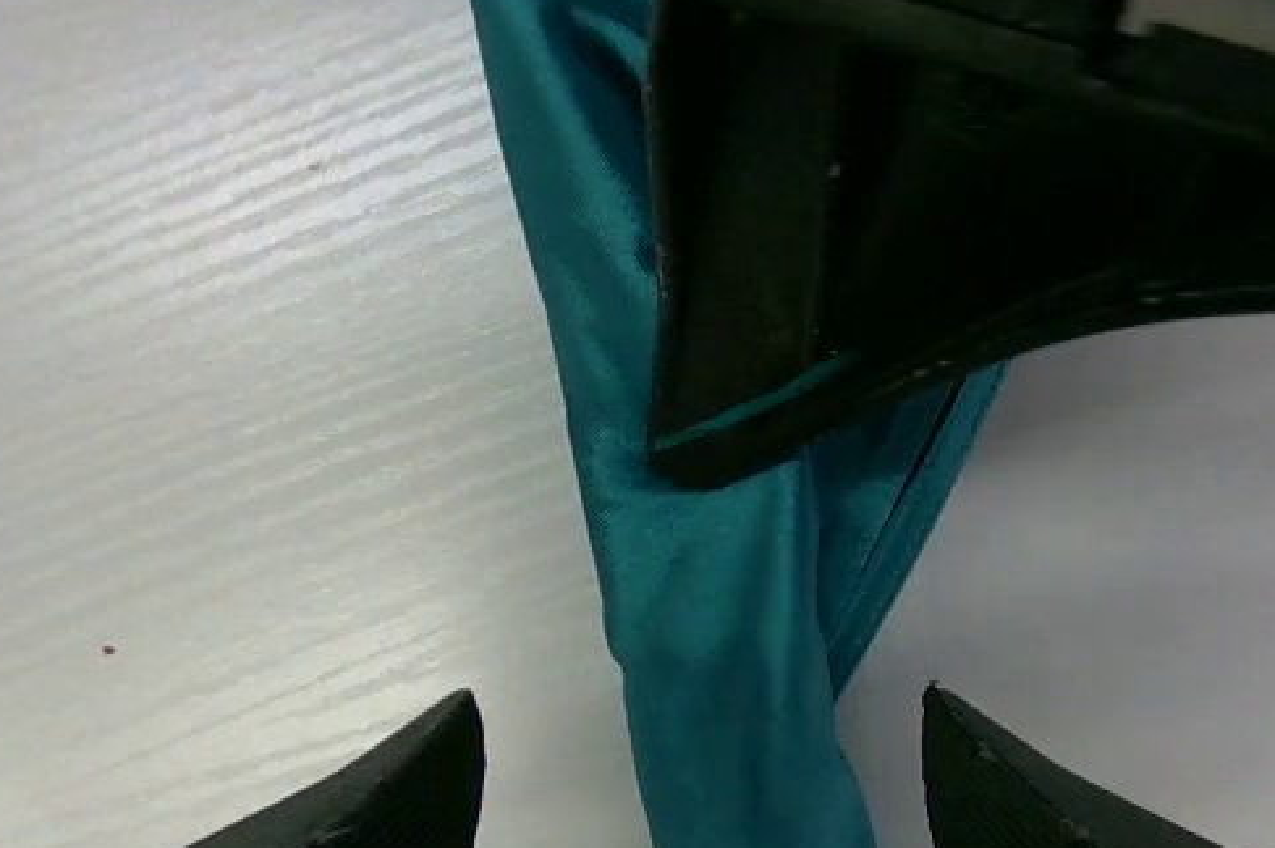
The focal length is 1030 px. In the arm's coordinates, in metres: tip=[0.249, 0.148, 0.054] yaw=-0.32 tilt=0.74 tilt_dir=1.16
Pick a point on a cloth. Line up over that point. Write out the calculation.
Cloth: pixel (752, 590)
Where the gripper would land: (685, 674)
Gap right in the image: about 0.012 m
Gap up in the image: about 0.015 m
Image right, in the arm's axes = (cos(yaw), sin(yaw)) = (cos(-0.32), sin(-0.32)) = (0.949, -0.315)
Image up, in the arm's axes = (-sin(yaw), cos(yaw)) = (0.315, 0.949)
Move = gap right * image right + gap up * image up = 0.012 * (0.949, -0.315) + 0.015 * (0.315, 0.949) = (0.016, 0.010) m
New position = tip + move = (0.249, 0.148) + (0.016, 0.010) = (0.265, 0.158) m
Distance to move = sqrt(0.016^2 + 0.010^2) = 0.019 m
Lined up to begin with (within 0.02 m)? 0.019 < 0.02, so yes
